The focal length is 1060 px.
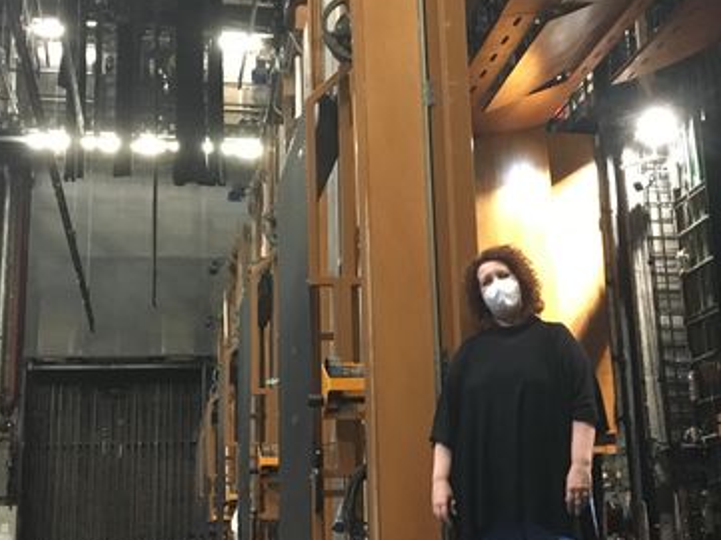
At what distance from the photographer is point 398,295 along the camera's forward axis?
3395 mm

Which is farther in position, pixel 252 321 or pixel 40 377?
pixel 40 377

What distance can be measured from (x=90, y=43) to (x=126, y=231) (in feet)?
10.2

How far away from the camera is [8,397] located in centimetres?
1694

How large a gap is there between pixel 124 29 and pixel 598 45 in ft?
20.1

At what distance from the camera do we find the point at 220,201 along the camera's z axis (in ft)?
59.9

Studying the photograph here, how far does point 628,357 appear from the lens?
11.8 meters

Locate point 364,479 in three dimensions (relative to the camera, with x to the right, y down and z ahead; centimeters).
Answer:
(2, 71, 361)

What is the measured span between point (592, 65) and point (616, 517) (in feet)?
16.0

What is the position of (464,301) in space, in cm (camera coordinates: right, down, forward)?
(33, 10, 329)

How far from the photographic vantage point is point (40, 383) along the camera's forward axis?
56.6ft

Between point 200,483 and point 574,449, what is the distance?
10.2 meters

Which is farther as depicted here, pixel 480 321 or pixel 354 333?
pixel 354 333

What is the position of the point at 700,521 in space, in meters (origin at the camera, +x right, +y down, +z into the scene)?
(3.62, 2.67, 11.07)

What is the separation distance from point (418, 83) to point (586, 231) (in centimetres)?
843

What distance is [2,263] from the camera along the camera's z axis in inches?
691

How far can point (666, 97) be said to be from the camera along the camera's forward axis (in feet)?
39.6

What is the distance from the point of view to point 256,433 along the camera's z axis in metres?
6.07

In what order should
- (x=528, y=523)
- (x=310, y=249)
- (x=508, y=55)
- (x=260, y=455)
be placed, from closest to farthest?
1. (x=528, y=523)
2. (x=310, y=249)
3. (x=260, y=455)
4. (x=508, y=55)

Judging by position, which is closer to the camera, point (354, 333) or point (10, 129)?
point (354, 333)

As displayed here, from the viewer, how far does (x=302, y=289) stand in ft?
13.8

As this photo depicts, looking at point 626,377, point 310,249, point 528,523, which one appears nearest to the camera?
point 528,523

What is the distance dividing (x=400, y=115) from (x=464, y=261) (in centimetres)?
55
